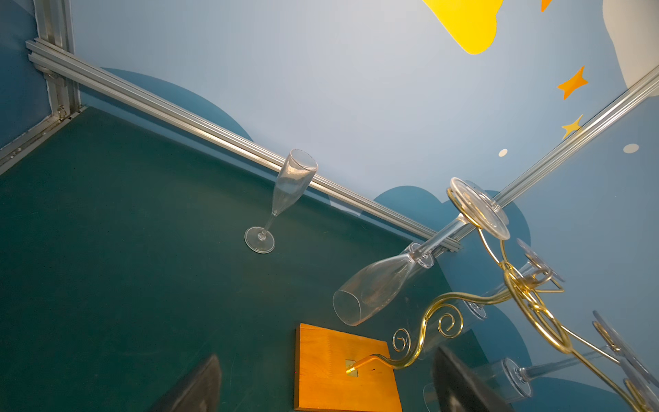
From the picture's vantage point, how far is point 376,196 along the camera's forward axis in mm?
774

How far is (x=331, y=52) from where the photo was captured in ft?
1.557

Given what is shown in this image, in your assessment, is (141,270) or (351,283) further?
(141,270)

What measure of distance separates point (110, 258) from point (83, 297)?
2.29 inches

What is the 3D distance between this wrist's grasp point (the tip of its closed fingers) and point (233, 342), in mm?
320

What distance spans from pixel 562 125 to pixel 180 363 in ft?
3.443

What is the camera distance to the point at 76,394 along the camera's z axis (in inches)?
9.68

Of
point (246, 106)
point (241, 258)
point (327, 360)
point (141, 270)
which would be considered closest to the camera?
point (141, 270)

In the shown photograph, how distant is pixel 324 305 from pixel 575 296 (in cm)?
69.6

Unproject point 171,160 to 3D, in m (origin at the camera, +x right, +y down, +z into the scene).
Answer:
(-0.336, -0.139, 0.504)

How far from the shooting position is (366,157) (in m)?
0.661

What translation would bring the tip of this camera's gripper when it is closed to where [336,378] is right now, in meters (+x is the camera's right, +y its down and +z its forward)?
(0.022, 0.185, 0.297)

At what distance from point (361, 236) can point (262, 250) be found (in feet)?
1.135

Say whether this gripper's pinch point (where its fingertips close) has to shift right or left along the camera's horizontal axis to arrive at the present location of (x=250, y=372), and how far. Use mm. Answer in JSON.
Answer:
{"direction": "left", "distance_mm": 110}

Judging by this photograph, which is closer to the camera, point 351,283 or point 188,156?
point 351,283

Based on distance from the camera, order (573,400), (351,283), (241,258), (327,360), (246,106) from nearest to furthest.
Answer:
1. (351,283)
2. (327,360)
3. (241,258)
4. (246,106)
5. (573,400)

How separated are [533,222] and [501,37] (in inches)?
20.98

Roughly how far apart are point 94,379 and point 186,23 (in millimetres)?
528

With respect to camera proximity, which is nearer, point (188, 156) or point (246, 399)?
point (246, 399)

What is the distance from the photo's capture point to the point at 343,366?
1.351 feet

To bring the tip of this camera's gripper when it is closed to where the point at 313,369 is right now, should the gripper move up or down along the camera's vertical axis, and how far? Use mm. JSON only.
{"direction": "down", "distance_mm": 163}

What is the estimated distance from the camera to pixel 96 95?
1.530ft

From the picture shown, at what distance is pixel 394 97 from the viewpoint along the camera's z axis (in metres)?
0.554

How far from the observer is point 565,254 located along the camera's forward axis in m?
0.665

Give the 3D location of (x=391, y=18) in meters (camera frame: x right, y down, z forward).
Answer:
(0.130, -0.381, 0.447)

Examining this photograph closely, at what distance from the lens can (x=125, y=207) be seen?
15.49 inches

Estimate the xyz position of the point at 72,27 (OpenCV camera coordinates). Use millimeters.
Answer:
(-436, -329, 403)
